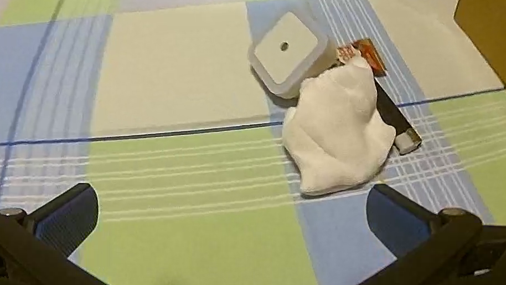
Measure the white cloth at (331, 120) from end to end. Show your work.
Physical span ~ 8.3 cm
Endpoints: (314, 77), (357, 184)
Span in the image = sqrt((357 - 314)**2 + (184 - 77)**2) = 115 px
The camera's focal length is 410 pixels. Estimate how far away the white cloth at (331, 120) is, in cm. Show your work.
Depth = focal length * physical span / span in the image = 410 * 8.3 / 115 = 29.6 cm
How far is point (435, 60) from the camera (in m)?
0.388
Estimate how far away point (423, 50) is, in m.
0.399
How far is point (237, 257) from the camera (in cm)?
24.7
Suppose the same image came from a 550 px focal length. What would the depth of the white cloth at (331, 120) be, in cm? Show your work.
Depth = focal length * physical span / span in the image = 550 * 8.3 / 115 = 39.7 cm
